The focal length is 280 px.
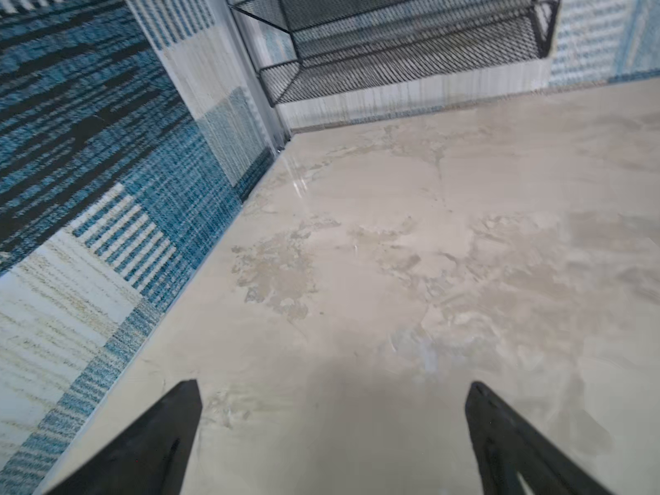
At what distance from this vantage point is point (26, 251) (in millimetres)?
250

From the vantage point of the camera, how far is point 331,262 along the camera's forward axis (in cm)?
27.6

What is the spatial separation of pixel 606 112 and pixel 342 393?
0.391 m

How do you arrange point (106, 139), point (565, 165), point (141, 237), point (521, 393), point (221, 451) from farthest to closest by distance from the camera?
point (141, 237), point (106, 139), point (565, 165), point (221, 451), point (521, 393)

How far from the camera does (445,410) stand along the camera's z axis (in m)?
0.168

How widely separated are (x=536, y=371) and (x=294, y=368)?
15.9cm

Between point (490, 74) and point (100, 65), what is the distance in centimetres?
49.1

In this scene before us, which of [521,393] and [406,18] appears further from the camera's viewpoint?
[406,18]

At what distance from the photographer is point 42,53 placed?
0.819 ft

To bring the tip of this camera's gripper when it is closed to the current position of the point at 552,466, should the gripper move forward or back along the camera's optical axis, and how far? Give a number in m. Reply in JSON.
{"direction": "back", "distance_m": 0.035}

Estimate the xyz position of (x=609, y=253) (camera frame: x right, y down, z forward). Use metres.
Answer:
(0.202, 0.004, 0.198)

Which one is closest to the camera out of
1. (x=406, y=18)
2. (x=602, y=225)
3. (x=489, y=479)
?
(x=489, y=479)

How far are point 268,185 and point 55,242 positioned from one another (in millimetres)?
243

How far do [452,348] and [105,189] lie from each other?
367mm

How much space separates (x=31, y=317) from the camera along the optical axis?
25.8cm

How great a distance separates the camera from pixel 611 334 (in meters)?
0.167

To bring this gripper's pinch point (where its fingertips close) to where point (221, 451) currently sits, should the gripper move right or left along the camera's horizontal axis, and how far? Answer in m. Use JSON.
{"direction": "left", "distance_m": 0.073}

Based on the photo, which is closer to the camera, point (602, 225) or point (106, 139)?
point (602, 225)

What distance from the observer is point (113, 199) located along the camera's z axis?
1.016 feet

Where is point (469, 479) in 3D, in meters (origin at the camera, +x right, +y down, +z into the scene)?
(0.072, 0.112, 0.146)

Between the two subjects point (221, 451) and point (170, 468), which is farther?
point (221, 451)

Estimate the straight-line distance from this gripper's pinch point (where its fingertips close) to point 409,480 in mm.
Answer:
100

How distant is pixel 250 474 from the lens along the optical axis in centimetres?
17.8

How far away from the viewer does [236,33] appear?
0.441 m

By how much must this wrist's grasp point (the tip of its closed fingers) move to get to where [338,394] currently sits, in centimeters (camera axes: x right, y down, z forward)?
(0.6, 4.5, 9.7)

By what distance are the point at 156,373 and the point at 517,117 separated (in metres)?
0.477

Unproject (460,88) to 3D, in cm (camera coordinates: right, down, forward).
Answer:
(20.0, -22.9, 41.7)
